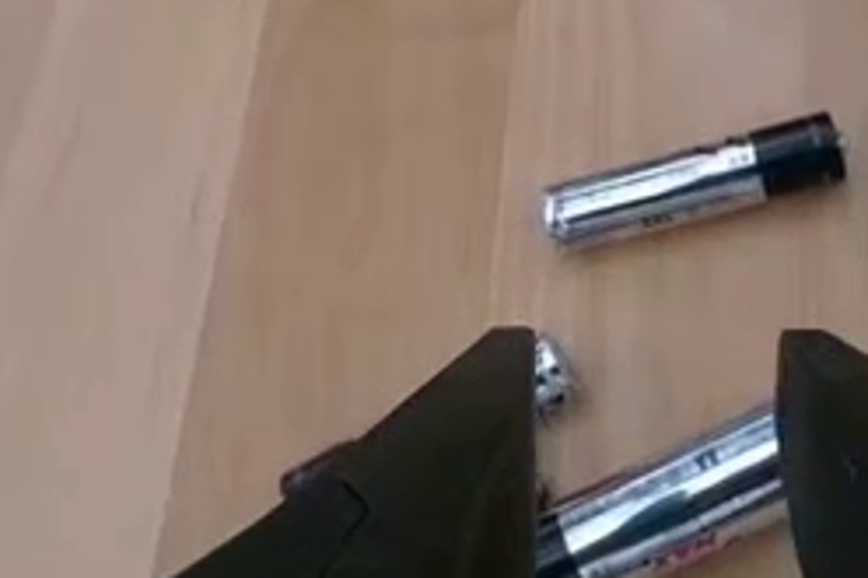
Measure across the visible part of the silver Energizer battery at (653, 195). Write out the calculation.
True size ≈ 4.3 cm
Edge pixels: (544, 225), (841, 144)
Size in the image = sqrt((841 - 544)^2 + (225 - 144)^2) = 308 px
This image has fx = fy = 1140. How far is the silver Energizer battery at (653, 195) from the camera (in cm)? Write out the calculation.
Depth = focal length * true size / size in the image = 1140 * 4.3 / 308 = 15.9 cm
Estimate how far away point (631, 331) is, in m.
0.160
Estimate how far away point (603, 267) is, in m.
0.165
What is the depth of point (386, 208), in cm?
17.8
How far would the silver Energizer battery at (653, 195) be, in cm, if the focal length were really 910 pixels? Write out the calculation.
Depth = focal length * true size / size in the image = 910 * 4.3 / 308 = 12.7 cm
